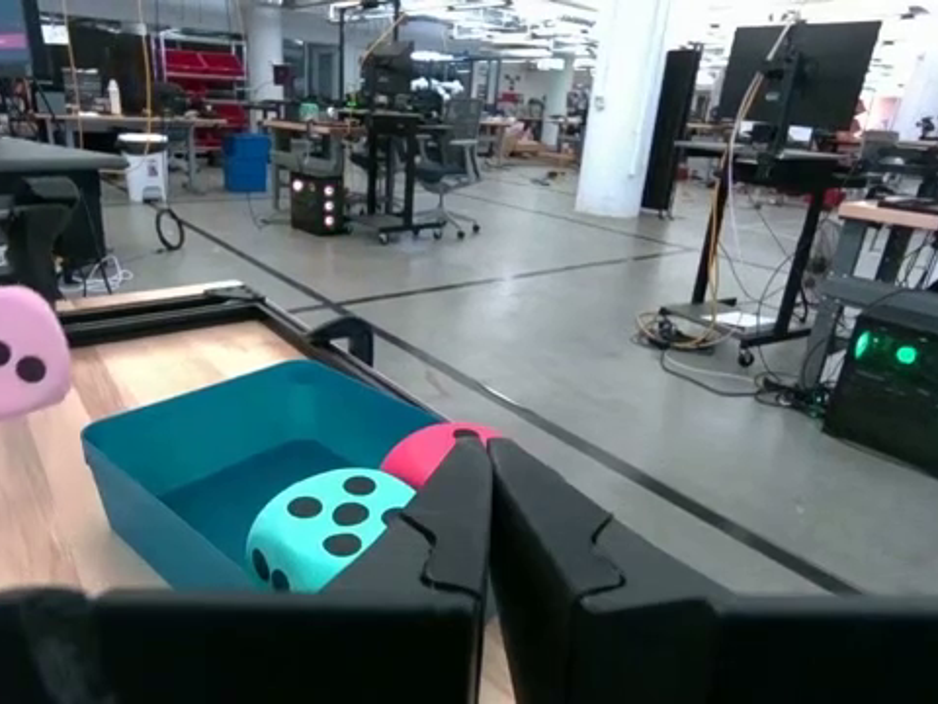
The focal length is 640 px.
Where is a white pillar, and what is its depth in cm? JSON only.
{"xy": [622, 100], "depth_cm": 542.4}
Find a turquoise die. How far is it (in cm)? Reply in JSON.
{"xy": [321, 521], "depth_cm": 30.1}
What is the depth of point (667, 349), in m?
3.186
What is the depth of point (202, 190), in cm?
612.5
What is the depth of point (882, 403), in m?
2.315
